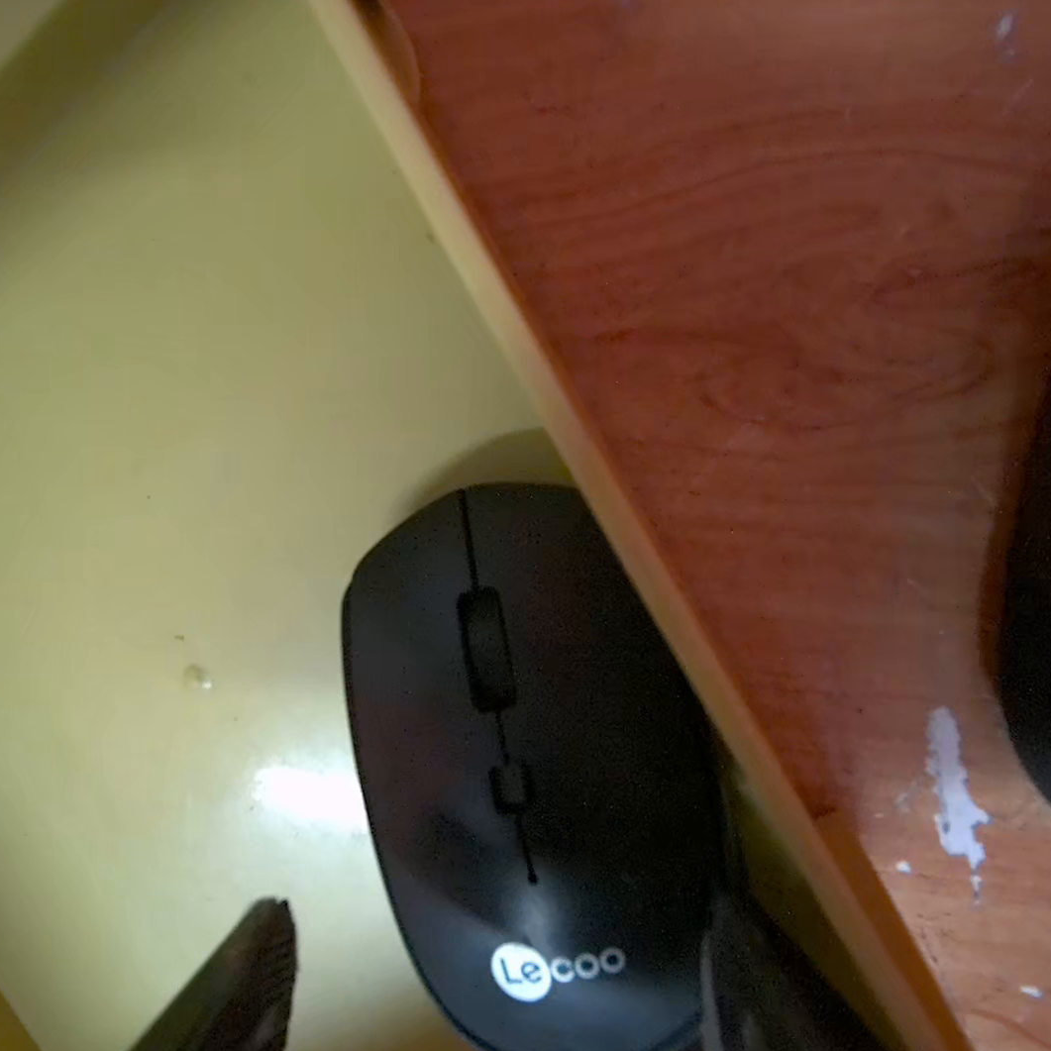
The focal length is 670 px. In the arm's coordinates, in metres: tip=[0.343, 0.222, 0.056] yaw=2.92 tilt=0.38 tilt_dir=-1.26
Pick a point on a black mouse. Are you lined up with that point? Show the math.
Black mouse: pixel (521, 780)
Where the gripper would land: (518, 921)
Gap right in the picture ≈ 0.000 m
Gap up in the picture ≈ 0.019 m
Picture right, in the arm's axes = (cos(yaw), sin(yaw)) = (cos(2.92), sin(2.92)) = (-0.976, 0.220)
Picture up, in the arm's axes = (-sin(yaw), cos(yaw)) = (-0.220, -0.976)
Move = gap right × picture right + gap up × picture up = 0.000 × (-0.976, 0.220) + 0.019 × (-0.220, -0.976) = (-0.004, -0.019) m
New position = tip + move = (0.343, 0.222) + (-0.004, -0.019) = (0.339, 0.203) m
Length of the move = √((-0.004)² + (-0.019)²) = 0.019 m
Lined up (within 0.02 m)? 0.019 < 0.02, so yes
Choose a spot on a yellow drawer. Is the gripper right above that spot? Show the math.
Yellow drawer: pixel (40, 439)
Where the gripper would land: (518, 921)
Gap right in the picture ≈ -0.107 m
Gap up in the picture ≈ 0.066 m
Picture right, in the arm's axes = (cos(yaw), sin(yaw)) = (cos(2.92), sin(2.92)) = (-0.976, 0.220)
Picture up, in the arm's axes = (-sin(yaw), cos(yaw)) = (-0.220, -0.976)
Move = gap right × picture right + gap up × picture up = -0.107 × (-0.976, 0.220) + 0.066 × (-0.220, -0.976) = (0.090, -0.088) m
New position = tip + move = (0.343, 0.222) + (0.090, -0.088) = (0.433, 0.134) m
Length of the move = √(0.090² + (-0.088)²) = 0.126 m
Lined up (within 0.02 m)? 0.126 ≥ 0.02, so no
